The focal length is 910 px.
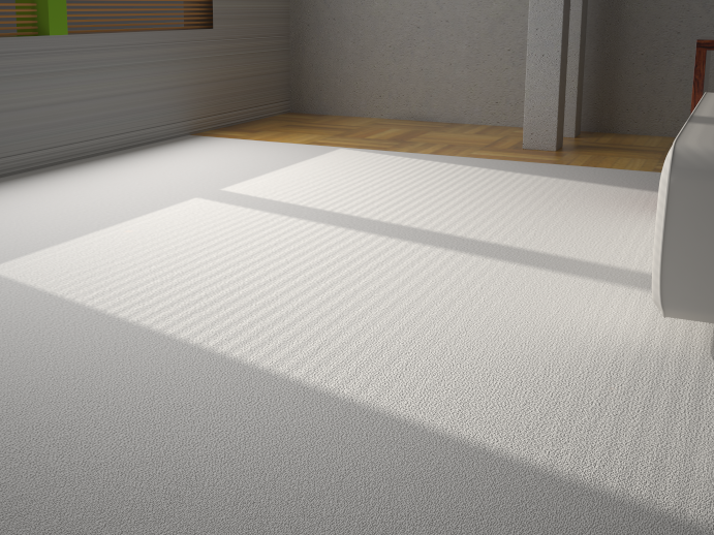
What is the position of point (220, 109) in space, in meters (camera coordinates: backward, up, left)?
(-6.07, 1.06, 0.92)

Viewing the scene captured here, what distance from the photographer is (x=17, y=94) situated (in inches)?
172

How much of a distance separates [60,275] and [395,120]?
13.4 ft

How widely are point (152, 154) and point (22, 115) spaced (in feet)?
2.67

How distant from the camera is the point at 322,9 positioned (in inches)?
262

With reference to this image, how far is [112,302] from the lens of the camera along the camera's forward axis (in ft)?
8.61

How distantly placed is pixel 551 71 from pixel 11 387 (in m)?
3.92

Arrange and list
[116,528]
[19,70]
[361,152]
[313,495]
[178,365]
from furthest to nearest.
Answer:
[361,152] > [19,70] > [178,365] > [313,495] > [116,528]

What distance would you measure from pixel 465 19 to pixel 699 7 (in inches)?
60.3

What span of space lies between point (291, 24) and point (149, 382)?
5.15m

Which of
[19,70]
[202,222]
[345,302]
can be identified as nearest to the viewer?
[345,302]

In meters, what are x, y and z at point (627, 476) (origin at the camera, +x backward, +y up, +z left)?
(-1.72, -0.38, -0.50)

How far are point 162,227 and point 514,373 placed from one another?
5.71ft

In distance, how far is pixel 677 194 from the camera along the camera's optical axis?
218 cm

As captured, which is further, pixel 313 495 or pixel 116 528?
pixel 313 495

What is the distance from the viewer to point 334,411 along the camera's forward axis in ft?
6.44

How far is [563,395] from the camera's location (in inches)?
81.0

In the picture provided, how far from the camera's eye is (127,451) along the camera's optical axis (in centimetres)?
178

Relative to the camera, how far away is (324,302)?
2.64 metres

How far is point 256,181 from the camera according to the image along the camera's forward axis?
14.3 feet

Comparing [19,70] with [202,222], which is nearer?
[202,222]

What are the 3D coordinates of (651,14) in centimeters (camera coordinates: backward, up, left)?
(-578, 163, -190)
